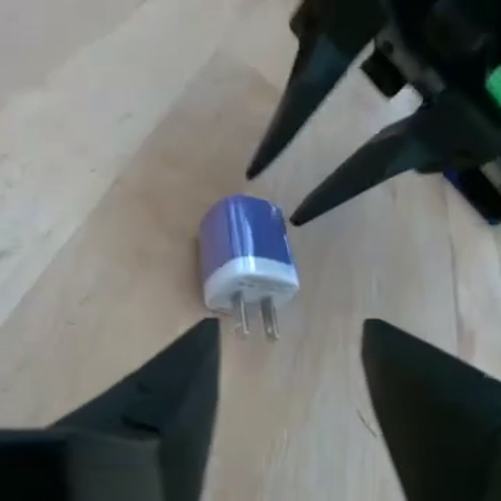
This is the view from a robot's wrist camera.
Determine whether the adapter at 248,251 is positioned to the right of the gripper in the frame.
No
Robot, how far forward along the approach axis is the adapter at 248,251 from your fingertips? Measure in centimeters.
4.6 cm forward.
